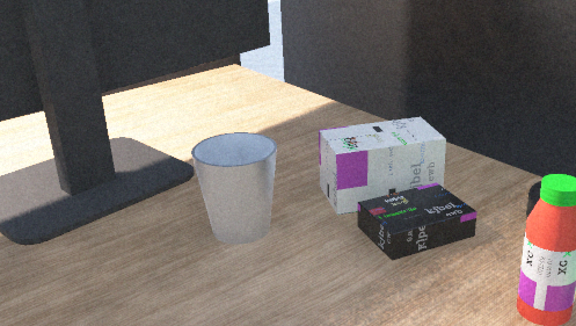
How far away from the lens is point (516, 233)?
0.661m

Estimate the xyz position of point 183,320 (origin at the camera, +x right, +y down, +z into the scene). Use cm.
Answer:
(-8.6, 13.1, 56.7)

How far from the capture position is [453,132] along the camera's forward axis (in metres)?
1.026

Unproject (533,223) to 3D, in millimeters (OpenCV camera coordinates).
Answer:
(192, 47, 510)

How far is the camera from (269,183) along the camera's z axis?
0.655 metres

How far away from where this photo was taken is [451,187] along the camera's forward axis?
758 mm

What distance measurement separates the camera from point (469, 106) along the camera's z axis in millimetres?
984

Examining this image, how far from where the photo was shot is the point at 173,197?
0.769 metres

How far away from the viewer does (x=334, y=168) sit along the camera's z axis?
2.290 feet

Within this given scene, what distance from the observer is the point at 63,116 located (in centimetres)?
72.9

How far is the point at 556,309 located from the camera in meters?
0.523
